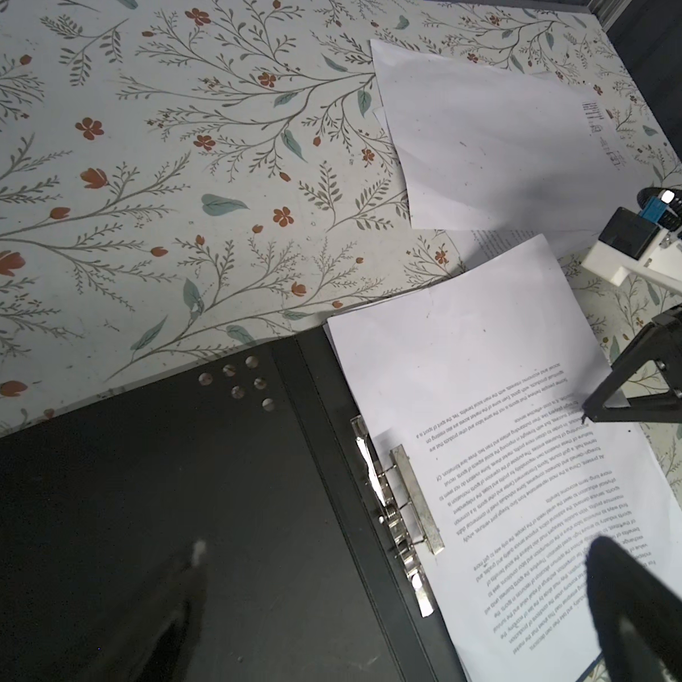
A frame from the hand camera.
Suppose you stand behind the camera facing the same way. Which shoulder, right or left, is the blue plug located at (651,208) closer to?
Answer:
right
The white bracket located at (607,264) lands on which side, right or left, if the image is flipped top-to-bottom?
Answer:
right
